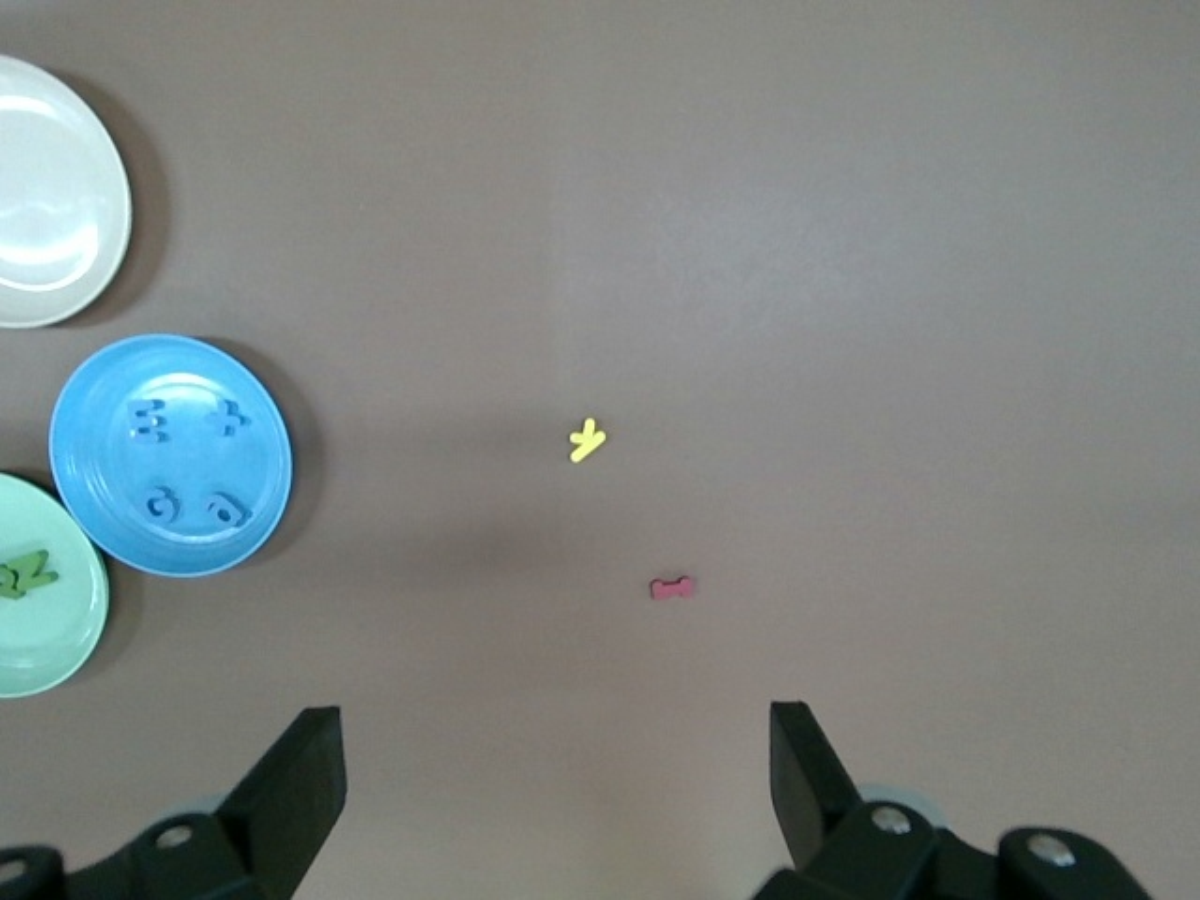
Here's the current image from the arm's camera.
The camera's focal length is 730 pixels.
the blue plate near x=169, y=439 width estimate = 19.4 centimeters.
